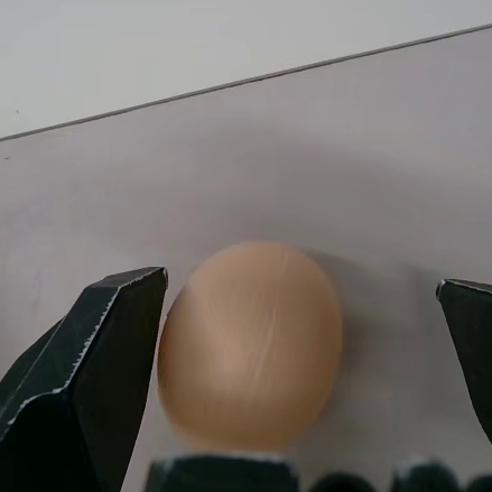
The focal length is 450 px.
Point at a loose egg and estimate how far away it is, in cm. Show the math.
Location: (251, 343)
Opposite edges: (160, 344), (342, 348)
Apparent size = sqrt((342 - 160)^2 + (348 - 344)^2) = 182 px
Physical size ≈ 3.8 cm
Distance = focal length * physical size / apparent size = 450 * 3.8 / 182 = 9.4 cm
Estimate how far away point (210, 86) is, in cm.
14.6
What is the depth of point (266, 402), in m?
0.09
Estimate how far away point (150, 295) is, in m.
0.09
